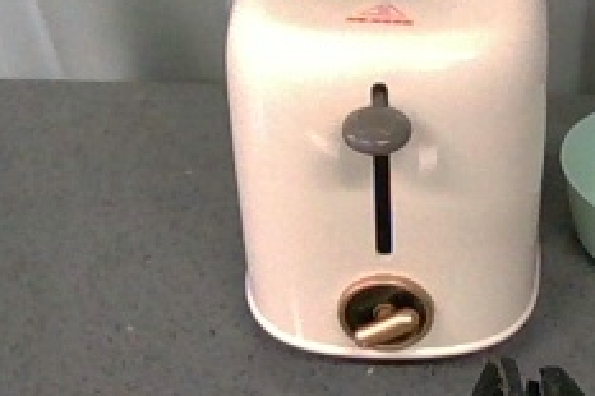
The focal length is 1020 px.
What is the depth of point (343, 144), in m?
0.379
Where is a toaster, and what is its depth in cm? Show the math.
Pixel: (389, 100)
Opposite edges: (231, 109), (545, 109)
Size in pixels = 545 - 231 = 314 px
Physical size: about 12.2 cm
Depth = focal length * physical size / size in pixels = 1020 * 12.2 / 314 = 39.6 cm
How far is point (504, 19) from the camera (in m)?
0.381
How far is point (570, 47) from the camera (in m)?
0.669
